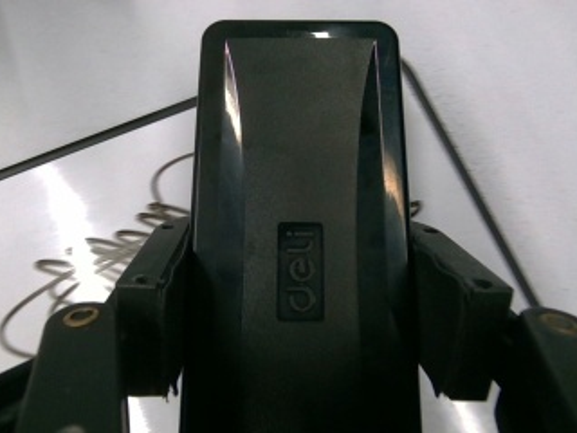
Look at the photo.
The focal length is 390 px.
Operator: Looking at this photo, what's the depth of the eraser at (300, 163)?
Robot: 0.081 m
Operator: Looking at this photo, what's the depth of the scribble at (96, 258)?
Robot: 0.112 m
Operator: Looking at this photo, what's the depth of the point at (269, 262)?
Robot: 0.077 m
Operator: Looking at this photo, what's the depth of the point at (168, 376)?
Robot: 0.066 m
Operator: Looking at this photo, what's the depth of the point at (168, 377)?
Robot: 0.066 m
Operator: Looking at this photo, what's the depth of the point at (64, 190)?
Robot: 0.116 m
